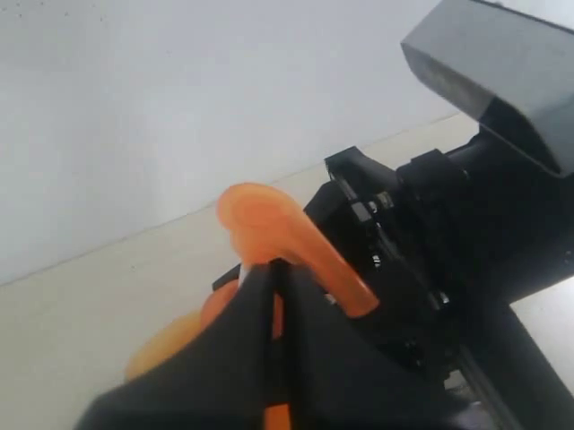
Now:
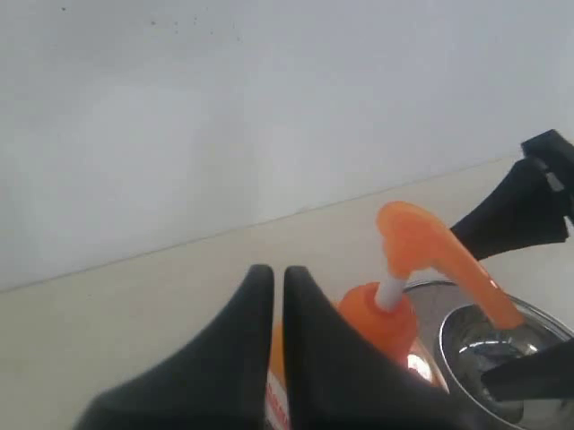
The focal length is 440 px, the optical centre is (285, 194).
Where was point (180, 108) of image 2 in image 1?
[41, 104]
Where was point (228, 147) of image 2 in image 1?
[110, 144]
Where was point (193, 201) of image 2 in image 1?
[78, 208]
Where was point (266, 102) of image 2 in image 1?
[148, 90]
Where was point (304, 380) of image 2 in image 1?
on the gripper
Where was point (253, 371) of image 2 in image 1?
on the gripper
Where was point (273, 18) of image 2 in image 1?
out of view
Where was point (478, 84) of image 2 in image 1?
[372, 58]
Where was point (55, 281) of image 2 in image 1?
out of view
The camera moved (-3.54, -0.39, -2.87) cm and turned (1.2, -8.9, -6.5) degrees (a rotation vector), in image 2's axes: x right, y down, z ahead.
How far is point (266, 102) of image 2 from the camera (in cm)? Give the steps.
In image 1: (148, 90)
Lens distortion: small
Without the rotation = (148, 90) rotated by (-1.2, 8.9, 6.5) degrees = (232, 92)
Parallax in x = 232 - 266 = -34 px
Pixels from centre = 232 - 285 = -53 px
Depth = (focal length * move right - pixels from centre * move ahead) / parallax = (440 * (-3.54) - (-53) * (-2.87)) / (-34) = (-1557.6 - 152.11) / (-34) = -1709.71 / (-34) = 50.3 cm
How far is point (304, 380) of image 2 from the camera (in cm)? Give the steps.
In image 1: it moves with the camera, so can't triangulate
Depth ~ 6.3 cm
